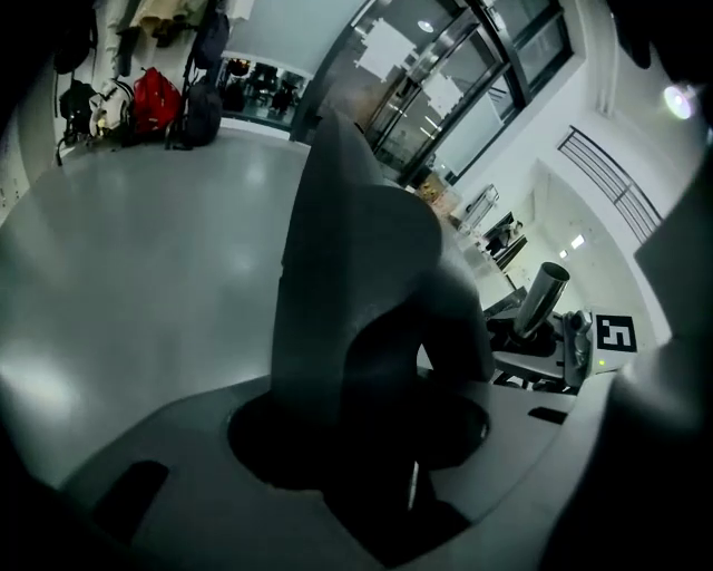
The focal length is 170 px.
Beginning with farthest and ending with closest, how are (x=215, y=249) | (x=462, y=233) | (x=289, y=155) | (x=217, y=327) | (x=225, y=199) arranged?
(x=462, y=233) → (x=289, y=155) → (x=225, y=199) → (x=215, y=249) → (x=217, y=327)

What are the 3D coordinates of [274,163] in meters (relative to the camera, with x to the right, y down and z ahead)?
(-0.556, -0.846, 0.915)

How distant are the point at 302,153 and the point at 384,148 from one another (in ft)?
3.59

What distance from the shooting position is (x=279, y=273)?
0.53 meters

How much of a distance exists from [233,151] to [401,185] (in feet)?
7.23

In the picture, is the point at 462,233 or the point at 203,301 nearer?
the point at 203,301

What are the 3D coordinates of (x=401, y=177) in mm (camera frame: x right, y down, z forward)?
(653, -1640, 2186)

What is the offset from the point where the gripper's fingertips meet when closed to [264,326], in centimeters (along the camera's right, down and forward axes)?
(-25.9, 4.8, 30.9)

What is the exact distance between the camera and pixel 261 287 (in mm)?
471

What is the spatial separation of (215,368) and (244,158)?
117.3 centimetres

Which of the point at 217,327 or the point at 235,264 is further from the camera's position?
the point at 235,264

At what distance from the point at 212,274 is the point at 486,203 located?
13.430 ft

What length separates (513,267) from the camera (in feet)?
19.99

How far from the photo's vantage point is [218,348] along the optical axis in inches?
12.91

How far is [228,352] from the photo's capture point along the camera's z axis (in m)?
0.34

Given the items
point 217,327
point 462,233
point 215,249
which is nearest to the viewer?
point 217,327

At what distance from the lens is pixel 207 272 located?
397 millimetres

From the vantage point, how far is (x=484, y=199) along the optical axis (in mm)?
2515

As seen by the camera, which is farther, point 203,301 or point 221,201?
point 221,201

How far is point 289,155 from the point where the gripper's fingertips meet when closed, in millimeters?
1584

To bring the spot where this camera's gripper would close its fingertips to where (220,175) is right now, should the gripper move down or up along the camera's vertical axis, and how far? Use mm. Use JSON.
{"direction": "up", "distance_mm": 622}

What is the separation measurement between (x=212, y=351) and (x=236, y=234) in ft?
1.32

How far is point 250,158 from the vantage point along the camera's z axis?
809mm

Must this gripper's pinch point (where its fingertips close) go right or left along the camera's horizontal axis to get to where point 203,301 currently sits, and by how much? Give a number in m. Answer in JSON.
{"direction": "left", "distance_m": 0.417}

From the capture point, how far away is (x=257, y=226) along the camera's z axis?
57.9 centimetres

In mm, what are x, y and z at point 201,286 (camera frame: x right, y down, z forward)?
(-434, -8, 370)

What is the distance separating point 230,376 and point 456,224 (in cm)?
388.8
